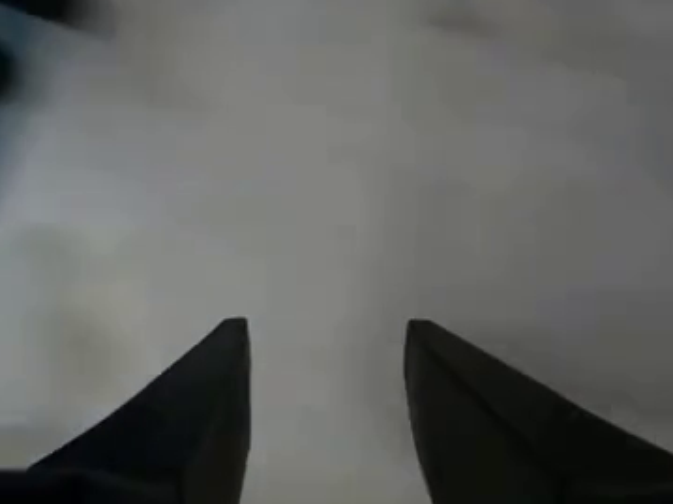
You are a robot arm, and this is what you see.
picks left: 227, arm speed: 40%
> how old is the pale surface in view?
Can't tell its age from a photo.
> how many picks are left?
There are 227 picks left.
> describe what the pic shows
A dim, blurry view of a pale greyish surface with two dark gripper fingers held apart at the bottom and some dark shapes at the top left.
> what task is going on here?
unclear, nothing being gripped
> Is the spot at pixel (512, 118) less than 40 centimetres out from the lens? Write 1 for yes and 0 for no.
1
